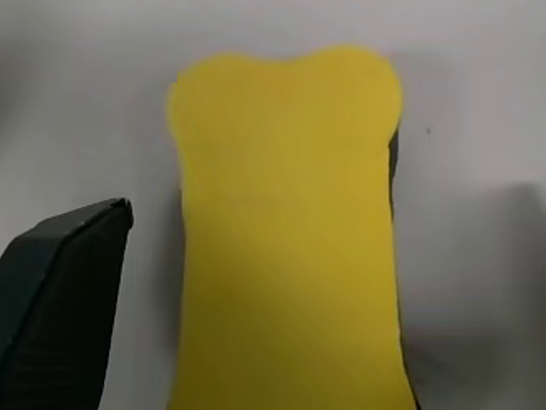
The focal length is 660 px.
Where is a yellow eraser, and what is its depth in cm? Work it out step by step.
Position in the image: (292, 402)
Edges: (183, 287), (395, 284)
Size in pixels = sqrt((395 - 183)**2 + (287 - 284)**2) = 212 px
Actual size ~ 2.9 cm
Depth = focal length * actual size / size in pixels = 660 * 2.9 / 212 = 9.0 cm
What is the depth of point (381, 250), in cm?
9.1
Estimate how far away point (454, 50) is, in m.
0.111
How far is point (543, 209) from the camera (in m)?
0.107
